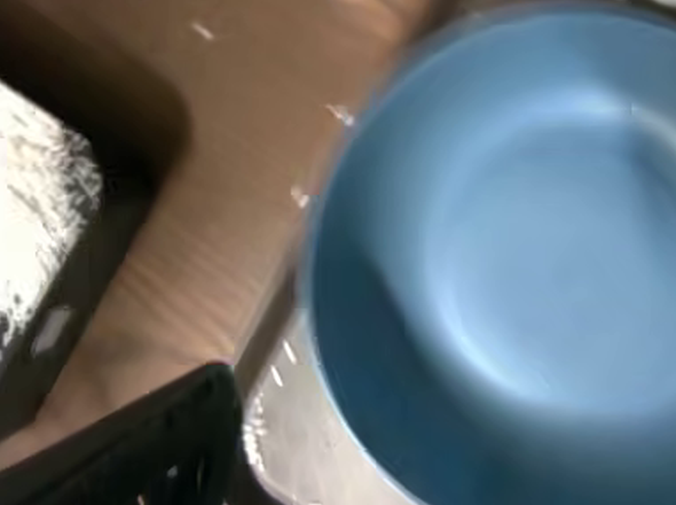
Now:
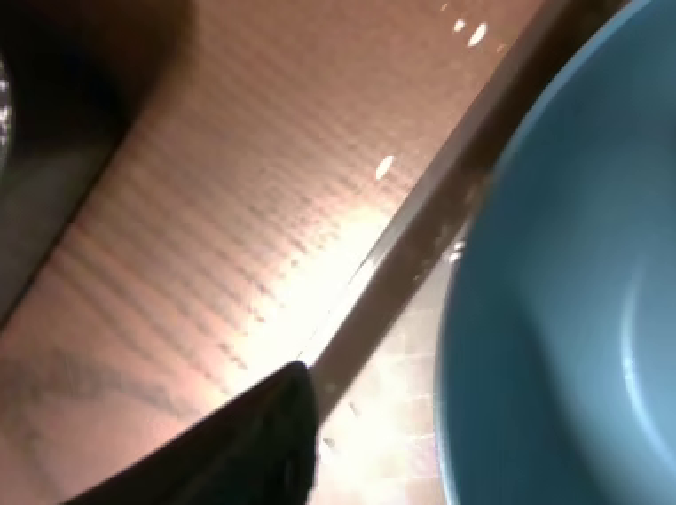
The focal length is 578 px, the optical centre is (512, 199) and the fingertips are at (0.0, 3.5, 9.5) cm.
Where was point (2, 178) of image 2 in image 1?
[92, 228]
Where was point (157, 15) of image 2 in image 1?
[167, 120]
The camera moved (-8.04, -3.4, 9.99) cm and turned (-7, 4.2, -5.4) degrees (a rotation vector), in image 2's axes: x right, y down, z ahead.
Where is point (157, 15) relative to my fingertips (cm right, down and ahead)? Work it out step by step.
Same point in image 1: (167, 120)
Lens distortion: too large to triangulate
Depth ~ 16.2 cm
Right of the camera ~ -10.1 cm
Down from the camera ~ -5.2 cm
Offset = (right, down, depth) - fingertips = (-10.1, -5.2, 16.2) - (0.0, 3.5, 9.5) = (-10.1, -8.7, 6.7) cm
Between the fingers? no
